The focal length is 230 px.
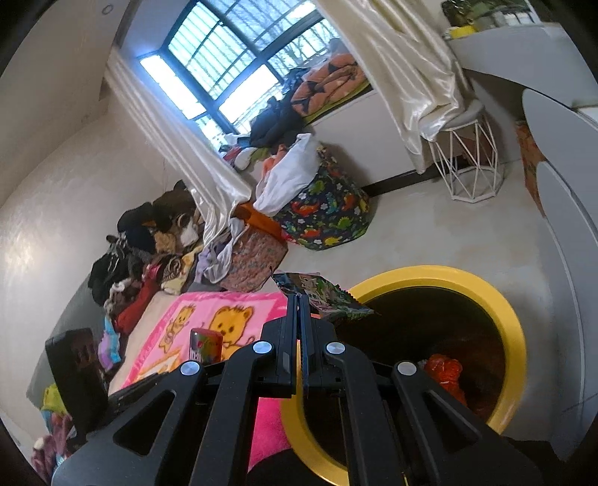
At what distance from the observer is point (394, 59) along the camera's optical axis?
71.6 centimetres

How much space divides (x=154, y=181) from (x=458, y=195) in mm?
2971

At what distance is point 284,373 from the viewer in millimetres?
71

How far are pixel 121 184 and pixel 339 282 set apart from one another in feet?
8.531

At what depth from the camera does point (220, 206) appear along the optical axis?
1.765 m

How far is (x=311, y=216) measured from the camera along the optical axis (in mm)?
1205

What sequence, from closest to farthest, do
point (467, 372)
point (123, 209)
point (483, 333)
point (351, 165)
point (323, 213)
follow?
point (483, 333) < point (467, 372) < point (323, 213) < point (351, 165) < point (123, 209)

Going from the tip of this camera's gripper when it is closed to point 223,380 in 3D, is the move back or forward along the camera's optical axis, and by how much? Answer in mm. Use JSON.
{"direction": "back", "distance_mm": 68}

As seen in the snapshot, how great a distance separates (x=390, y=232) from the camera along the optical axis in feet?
3.794

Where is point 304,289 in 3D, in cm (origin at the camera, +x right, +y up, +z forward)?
(0.5, -3.1, 15.5)

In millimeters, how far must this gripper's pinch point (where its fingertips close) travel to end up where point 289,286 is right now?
26

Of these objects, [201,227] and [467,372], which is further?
[201,227]

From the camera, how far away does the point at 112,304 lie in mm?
1295

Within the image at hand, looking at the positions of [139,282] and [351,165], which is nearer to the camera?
[351,165]

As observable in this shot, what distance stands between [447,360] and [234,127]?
2777mm

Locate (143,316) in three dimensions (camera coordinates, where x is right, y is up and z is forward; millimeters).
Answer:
(-1083, -506, 1287)

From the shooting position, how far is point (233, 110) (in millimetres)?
2200

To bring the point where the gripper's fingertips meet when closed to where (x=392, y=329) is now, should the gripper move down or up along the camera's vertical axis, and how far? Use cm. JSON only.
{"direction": "down", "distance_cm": 9.3}

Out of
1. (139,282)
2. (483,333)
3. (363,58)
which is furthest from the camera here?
(139,282)

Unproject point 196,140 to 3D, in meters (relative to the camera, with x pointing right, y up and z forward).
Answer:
(-0.801, 0.822, 1.550)

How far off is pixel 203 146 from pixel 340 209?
1.187 m

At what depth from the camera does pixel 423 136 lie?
839mm

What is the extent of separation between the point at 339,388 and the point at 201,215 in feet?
6.508

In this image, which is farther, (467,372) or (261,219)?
(261,219)

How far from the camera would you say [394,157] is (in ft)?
3.974

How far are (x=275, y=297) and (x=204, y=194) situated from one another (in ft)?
5.047

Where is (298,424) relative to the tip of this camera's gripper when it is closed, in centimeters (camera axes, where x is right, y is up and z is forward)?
(0.0, -15.3, 5.8)
